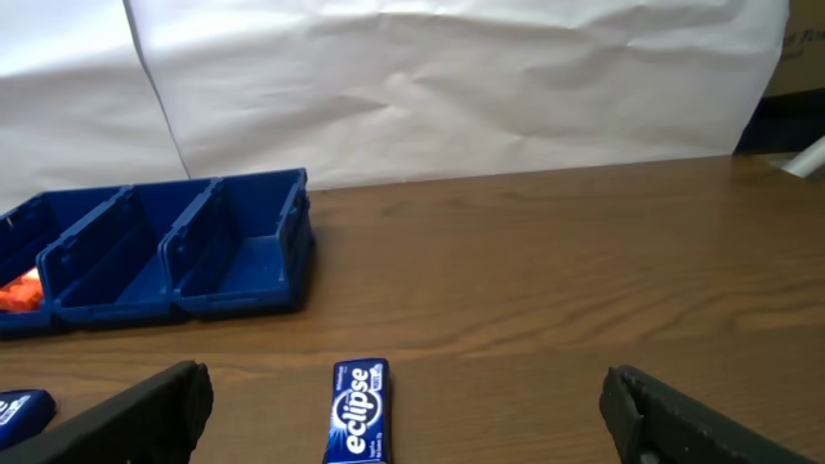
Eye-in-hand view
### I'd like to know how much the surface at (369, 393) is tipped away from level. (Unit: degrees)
4

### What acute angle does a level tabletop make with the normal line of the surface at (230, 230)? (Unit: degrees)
1

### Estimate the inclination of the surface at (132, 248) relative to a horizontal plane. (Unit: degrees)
88

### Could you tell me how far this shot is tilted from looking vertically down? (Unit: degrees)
60

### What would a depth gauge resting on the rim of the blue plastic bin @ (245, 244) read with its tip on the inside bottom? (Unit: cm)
7.8

